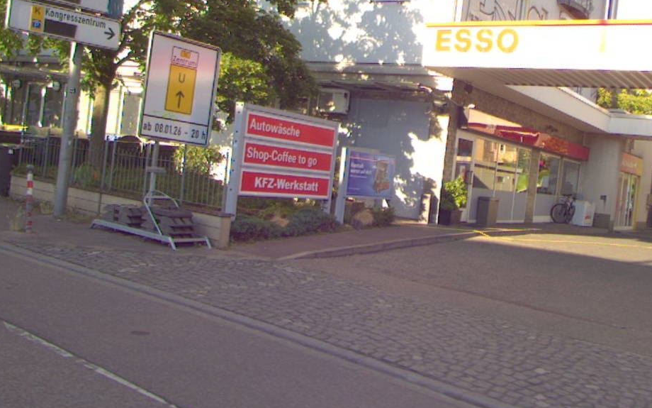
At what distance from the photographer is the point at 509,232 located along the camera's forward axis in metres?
17.3

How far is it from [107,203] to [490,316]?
771 centimetres

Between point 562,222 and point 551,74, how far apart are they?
34.5ft

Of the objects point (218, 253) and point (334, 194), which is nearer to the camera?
point (218, 253)

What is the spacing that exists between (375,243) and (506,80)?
5790 millimetres

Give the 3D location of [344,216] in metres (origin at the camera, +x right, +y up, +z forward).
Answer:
(0.42, -0.23, 14.62)

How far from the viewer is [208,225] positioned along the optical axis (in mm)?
11126

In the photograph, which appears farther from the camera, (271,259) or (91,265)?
(271,259)

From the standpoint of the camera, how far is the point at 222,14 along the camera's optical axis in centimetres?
1469

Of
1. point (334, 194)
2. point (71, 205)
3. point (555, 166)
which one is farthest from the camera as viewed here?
point (555, 166)

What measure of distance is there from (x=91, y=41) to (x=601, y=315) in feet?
31.0

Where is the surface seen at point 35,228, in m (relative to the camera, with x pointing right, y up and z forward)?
(-4.58, -0.35, 11.65)

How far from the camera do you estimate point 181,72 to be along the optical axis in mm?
11337

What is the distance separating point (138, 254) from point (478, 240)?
7.95 m

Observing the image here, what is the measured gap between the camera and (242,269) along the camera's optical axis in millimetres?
9213

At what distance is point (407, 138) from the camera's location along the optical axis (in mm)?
17037

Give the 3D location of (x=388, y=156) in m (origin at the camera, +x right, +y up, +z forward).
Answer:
(1.58, 1.14, 17.33)

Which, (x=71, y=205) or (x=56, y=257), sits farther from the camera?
(x=71, y=205)

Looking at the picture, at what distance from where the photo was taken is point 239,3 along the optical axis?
56.2ft

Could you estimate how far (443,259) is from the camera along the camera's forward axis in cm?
1217

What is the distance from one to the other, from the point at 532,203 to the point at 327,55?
8.18 metres

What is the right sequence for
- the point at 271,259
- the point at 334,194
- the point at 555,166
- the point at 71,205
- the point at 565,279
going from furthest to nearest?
the point at 555,166 → the point at 334,194 → the point at 71,205 → the point at 565,279 → the point at 271,259

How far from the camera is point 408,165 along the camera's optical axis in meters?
17.0
